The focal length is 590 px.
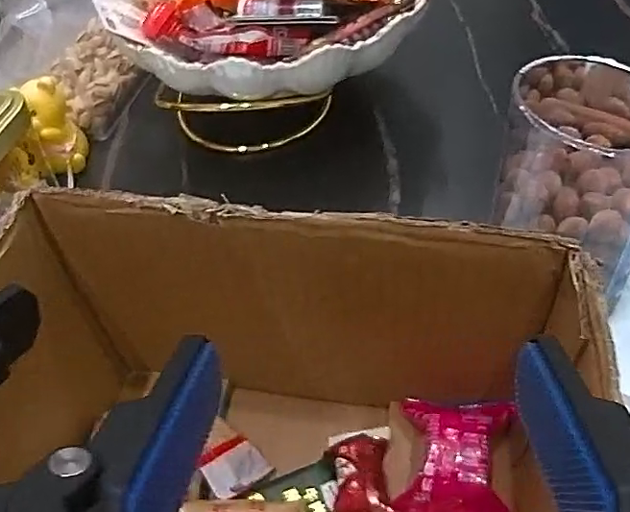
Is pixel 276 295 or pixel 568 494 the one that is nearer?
pixel 568 494

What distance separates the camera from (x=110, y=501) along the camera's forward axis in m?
0.077

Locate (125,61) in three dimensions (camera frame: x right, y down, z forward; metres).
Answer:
(-0.197, -0.192, 0.559)

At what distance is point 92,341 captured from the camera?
0.998ft

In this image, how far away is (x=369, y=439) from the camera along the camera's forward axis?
0.938 feet

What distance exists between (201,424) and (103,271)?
18.4 centimetres

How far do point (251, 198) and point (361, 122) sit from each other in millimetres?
124

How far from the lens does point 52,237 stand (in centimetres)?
25.8

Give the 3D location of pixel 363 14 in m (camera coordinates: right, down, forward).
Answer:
(0.034, -0.178, 0.413)

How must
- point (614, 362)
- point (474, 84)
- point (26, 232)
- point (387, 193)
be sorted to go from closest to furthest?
1. point (614, 362)
2. point (26, 232)
3. point (387, 193)
4. point (474, 84)

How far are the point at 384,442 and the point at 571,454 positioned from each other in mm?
216

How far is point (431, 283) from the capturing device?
0.229m

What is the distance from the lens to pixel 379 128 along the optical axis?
1.623 feet

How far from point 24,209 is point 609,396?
0.238 m

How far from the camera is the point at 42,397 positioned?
26.0 cm

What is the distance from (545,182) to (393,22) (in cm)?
17.6

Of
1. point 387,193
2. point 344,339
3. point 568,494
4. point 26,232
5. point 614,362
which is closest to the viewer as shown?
point 568,494

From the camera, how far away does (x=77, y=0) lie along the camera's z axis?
1.610 ft

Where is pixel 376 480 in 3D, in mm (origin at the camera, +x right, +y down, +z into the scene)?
(28, 109, 271)

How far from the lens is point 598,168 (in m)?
0.259

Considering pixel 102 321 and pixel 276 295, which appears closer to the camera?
pixel 276 295

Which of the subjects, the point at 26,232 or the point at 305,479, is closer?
the point at 26,232

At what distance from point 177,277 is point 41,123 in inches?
10.60
